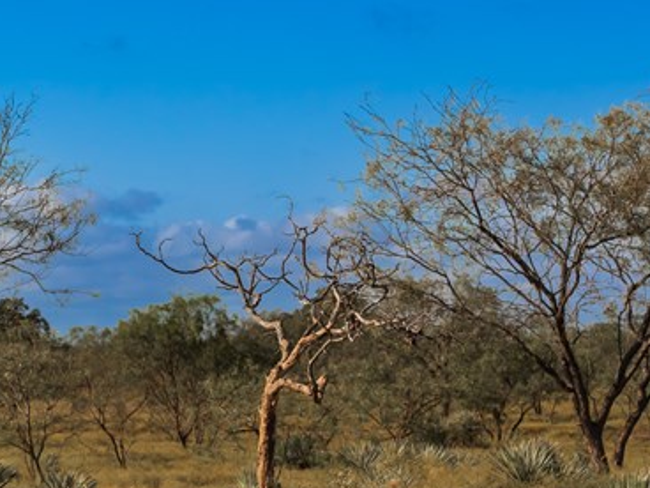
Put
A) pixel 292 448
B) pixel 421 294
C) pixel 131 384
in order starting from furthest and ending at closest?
pixel 131 384 > pixel 292 448 > pixel 421 294

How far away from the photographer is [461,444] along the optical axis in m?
41.2

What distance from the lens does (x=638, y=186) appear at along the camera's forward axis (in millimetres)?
23031

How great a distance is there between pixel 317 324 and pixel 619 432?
28846 mm

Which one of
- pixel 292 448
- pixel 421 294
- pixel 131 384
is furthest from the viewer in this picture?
pixel 131 384

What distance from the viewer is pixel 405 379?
38428mm

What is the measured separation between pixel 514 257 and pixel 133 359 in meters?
21.7

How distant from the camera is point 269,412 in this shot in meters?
17.9

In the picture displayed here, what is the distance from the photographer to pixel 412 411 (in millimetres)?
39034

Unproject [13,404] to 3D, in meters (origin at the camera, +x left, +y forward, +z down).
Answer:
(9.64, 33.02, 4.95)

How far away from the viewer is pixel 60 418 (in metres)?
37.5

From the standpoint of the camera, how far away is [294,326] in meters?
53.9

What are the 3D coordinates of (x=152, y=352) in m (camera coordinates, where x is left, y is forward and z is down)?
(6.80, 42.71, 4.30)

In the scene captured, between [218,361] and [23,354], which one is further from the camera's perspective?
[218,361]

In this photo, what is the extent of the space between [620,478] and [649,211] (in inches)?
257

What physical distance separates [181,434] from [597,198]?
23.0 m

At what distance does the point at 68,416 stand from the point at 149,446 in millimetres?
4757

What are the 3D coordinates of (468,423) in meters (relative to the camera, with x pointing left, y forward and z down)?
(-5.45, 42.61, 6.94)

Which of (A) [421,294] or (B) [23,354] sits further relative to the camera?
(B) [23,354]

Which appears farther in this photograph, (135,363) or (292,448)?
(135,363)

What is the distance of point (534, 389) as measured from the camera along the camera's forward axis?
42546mm

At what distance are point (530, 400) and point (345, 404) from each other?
965 cm

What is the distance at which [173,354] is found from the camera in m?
43.1
